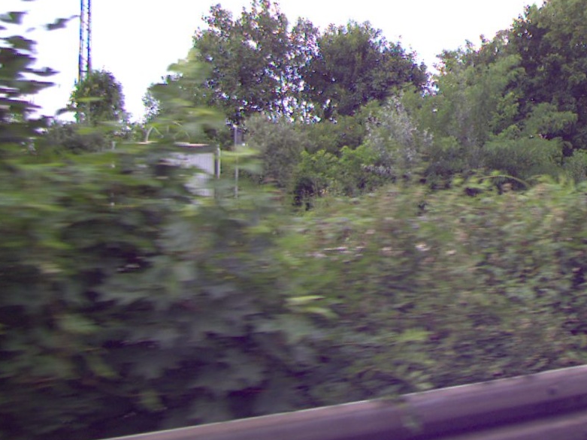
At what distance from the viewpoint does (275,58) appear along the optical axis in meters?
43.3

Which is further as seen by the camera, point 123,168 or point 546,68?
point 546,68

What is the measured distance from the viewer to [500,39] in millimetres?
38846

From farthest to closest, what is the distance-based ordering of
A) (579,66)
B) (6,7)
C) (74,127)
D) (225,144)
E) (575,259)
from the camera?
(579,66), (575,259), (74,127), (6,7), (225,144)

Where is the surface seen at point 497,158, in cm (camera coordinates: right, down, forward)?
(694, -199, 2437)

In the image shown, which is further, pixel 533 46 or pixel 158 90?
pixel 533 46

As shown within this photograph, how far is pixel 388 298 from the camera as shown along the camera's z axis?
315cm

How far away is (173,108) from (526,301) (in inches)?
63.1

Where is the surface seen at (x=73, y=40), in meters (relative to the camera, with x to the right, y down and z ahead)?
(-13.16, -10.69, 48.57)

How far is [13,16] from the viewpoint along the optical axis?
273cm

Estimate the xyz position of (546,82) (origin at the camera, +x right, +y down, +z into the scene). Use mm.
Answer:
(13771, -7212, 38622)

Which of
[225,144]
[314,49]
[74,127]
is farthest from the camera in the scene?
[314,49]

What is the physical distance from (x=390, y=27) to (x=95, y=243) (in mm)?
43445

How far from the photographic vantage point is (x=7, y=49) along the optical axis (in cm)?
254

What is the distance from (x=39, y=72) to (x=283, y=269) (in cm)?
106

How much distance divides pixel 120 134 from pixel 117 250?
64cm

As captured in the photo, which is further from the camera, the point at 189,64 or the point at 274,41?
the point at 274,41

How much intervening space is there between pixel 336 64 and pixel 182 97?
134 feet

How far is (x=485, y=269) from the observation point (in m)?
3.34

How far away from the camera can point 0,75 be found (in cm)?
261

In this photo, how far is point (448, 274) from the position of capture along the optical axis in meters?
3.22

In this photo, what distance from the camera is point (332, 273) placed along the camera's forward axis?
3.25 meters

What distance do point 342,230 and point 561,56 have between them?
1556 inches
